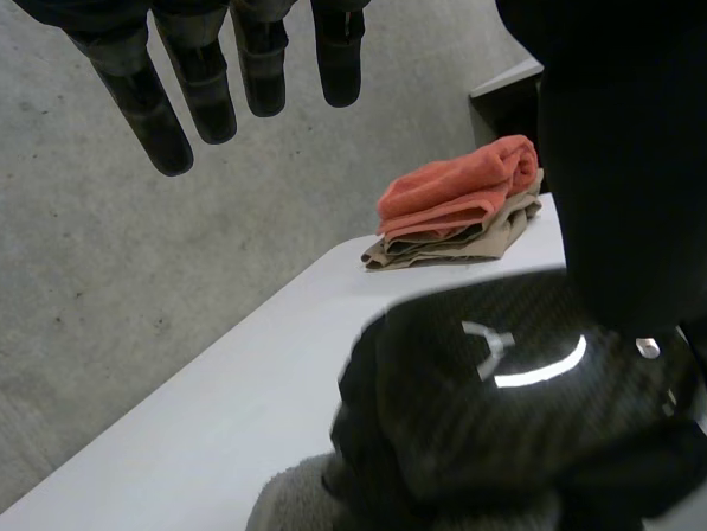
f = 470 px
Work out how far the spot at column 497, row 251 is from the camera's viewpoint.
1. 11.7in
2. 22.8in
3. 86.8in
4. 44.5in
2
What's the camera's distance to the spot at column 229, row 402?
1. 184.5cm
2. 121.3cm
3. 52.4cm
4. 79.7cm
3
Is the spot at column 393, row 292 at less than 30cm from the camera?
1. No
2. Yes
1
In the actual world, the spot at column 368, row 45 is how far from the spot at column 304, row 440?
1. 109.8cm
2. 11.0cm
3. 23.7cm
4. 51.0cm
1
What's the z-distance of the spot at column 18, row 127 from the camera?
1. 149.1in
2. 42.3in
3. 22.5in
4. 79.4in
3
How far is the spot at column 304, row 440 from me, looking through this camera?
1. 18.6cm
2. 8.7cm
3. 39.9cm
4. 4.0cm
3
